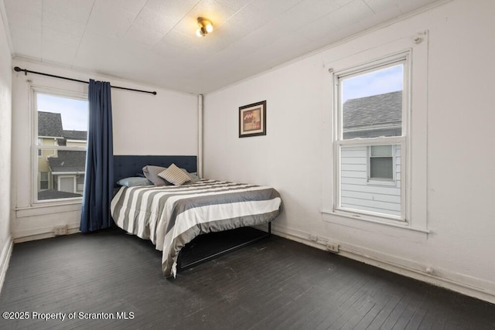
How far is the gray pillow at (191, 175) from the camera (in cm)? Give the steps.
Edges: (179, 168), (199, 179)
True span ~ 40.8 cm
Span in the image = sqrt((199 - 179)**2 + (179 - 168)**2) = 23 px
Focal length ~ 230 px
Distance from the camera = focal length * true span / span in the image = 230 * 40.8 / 23 = 408.0 cm
